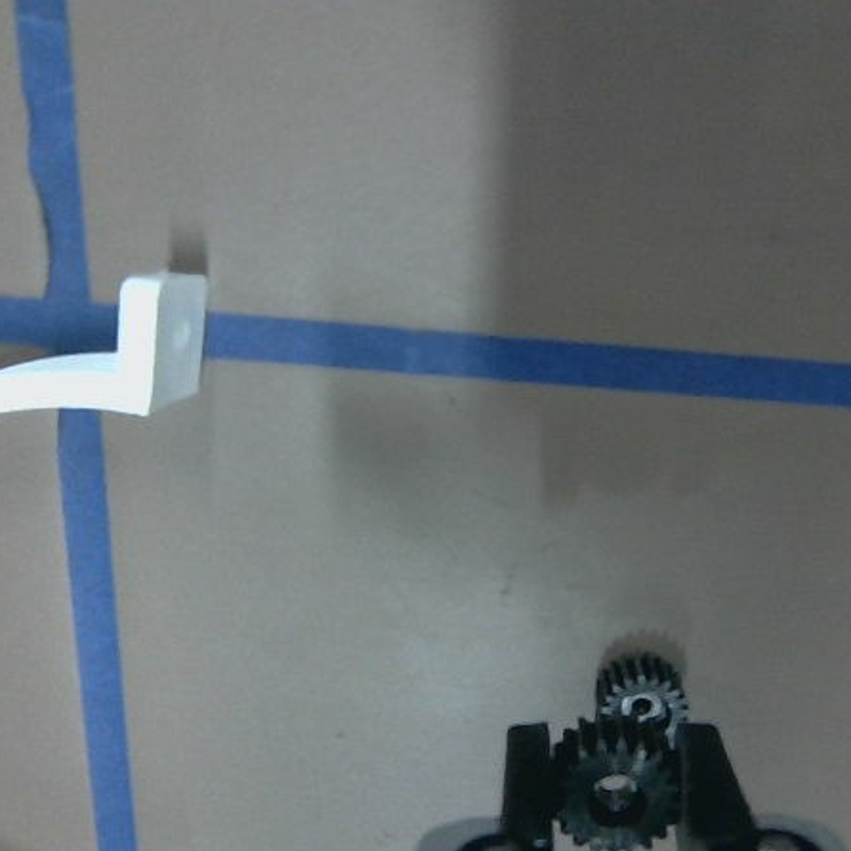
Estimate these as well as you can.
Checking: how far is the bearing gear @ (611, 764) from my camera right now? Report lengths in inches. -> 5.6 in.
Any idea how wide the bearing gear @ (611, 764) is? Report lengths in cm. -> About 1.8 cm across.
